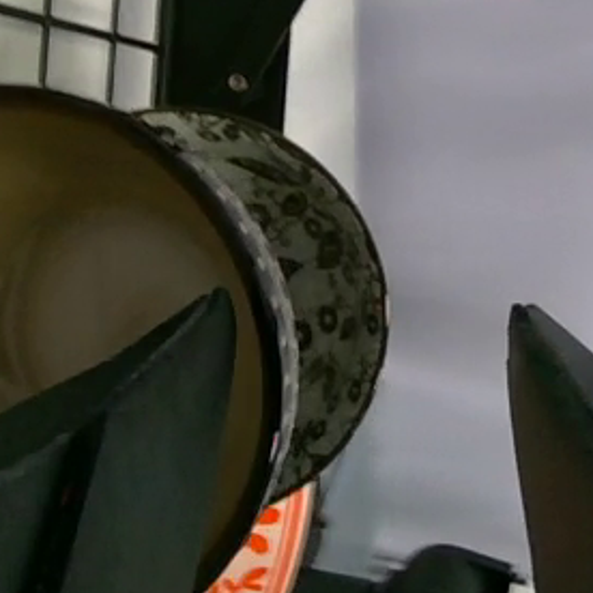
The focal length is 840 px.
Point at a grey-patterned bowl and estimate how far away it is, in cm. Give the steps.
Location: (342, 271)
Endpoints: (235, 116), (348, 438)
Span in the image = √((348 − 235)² + (438 − 116)²) = 341 px
Actual span ≈ 9.5 cm
Depth = focal length × actual span / span in the image = 840 × 9.5 / 341 = 23.4 cm
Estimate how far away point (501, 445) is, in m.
0.80
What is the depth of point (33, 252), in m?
0.20
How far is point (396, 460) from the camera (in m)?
0.83
